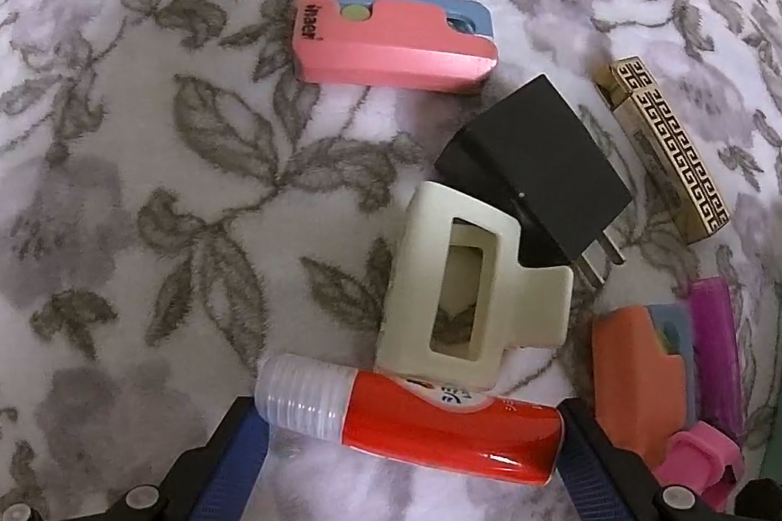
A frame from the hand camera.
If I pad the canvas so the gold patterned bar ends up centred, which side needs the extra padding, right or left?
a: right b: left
a
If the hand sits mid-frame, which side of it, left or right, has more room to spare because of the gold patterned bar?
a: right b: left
b
